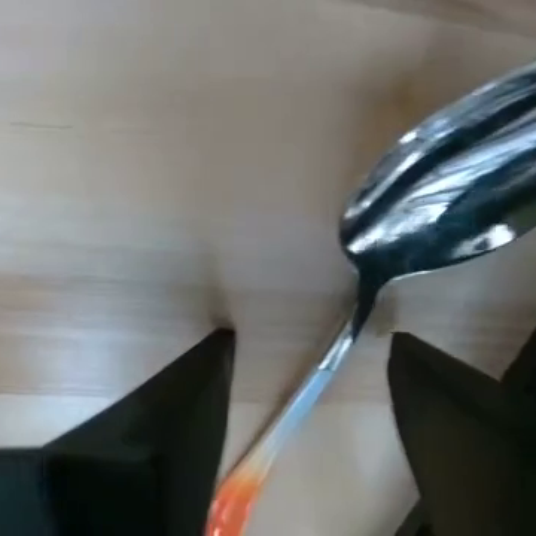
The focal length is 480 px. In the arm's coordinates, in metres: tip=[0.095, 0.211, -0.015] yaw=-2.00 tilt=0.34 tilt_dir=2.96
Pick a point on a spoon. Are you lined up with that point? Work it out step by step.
Spoon: at (496, 166)
Spot straight below the gripper: (300, 332)
Gap right in the picture ≈ 0.028 m
Gap up in the picture ≈ 0.047 m
Picture right, in the arm's axes = (cos(yaw), sin(yaw)) = (cos(-2.00), sin(-2.00)) = (-0.416, -0.909)
Picture up, in the arm's axes = (-sin(yaw), cos(yaw)) = (0.909, -0.416)
Move = gap right * picture right + gap up * picture up = 0.028 * (-0.416, -0.909) + 0.047 * (0.909, -0.416) = (0.031, -0.045) m
Goal = tip + move = (0.095, 0.211) + (0.031, -0.045) = (0.126, 0.166) m
Length of the move = sqrt(0.031^2 + (-0.045)^2) = 0.055 m
Lined up (within 0.02 m)? 0.055 >= 0.02, so no
